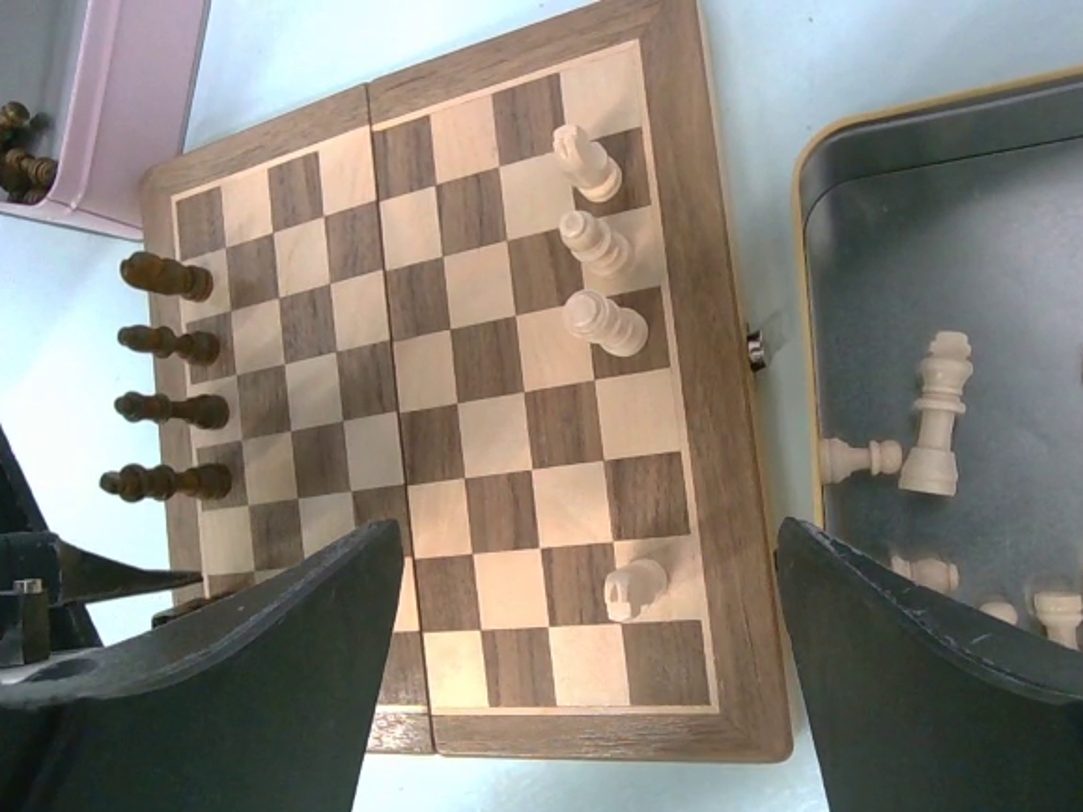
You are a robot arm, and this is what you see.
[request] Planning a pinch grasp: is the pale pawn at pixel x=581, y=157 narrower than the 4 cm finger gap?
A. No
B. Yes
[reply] B.
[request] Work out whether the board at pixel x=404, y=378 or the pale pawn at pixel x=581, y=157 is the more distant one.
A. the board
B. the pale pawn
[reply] A.
